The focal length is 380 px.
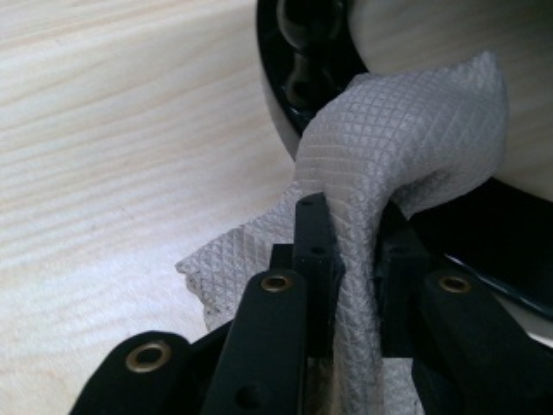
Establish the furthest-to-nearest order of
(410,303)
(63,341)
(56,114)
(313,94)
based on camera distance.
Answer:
(56,114) → (313,94) → (63,341) → (410,303)

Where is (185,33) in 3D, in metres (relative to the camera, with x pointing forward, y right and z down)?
(0.176, -0.041, -0.080)

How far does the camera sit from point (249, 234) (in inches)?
4.01

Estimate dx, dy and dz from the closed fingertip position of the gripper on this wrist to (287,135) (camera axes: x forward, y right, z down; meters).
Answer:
(0.028, -0.016, -0.033)

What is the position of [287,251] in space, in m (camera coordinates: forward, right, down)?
(0.090, 0.003, 0.011)

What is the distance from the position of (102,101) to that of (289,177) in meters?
0.087

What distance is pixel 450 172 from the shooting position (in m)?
0.092

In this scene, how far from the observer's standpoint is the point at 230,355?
2.18 inches

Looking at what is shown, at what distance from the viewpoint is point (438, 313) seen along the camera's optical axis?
6.0 centimetres

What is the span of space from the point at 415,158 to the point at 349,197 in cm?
1.8

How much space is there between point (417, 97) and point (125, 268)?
0.101 m

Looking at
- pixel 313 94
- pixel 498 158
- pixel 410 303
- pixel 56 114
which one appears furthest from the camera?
pixel 56 114

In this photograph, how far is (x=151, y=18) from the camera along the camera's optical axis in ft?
0.602

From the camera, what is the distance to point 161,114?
15.4 centimetres

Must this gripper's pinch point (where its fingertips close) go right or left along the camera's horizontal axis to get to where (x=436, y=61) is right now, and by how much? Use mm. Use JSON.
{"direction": "right", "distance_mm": 48}

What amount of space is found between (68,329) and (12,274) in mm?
29

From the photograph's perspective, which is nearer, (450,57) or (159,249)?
(159,249)

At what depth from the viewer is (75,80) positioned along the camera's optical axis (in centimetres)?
16.7

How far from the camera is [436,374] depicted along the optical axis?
0.195 feet

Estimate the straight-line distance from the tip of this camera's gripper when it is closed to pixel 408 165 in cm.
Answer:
3.3

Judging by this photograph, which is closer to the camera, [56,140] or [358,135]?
[358,135]

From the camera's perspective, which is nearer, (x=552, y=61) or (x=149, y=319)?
(x=149, y=319)

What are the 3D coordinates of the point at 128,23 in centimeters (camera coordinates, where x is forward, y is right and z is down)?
(18.3, -7.0, -8.7)

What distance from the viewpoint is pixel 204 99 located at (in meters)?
0.156

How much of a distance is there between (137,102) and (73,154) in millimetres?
32

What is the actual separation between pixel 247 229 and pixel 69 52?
0.444ft

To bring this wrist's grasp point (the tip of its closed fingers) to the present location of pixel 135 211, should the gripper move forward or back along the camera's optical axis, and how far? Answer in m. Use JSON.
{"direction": "forward", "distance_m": 0.023}
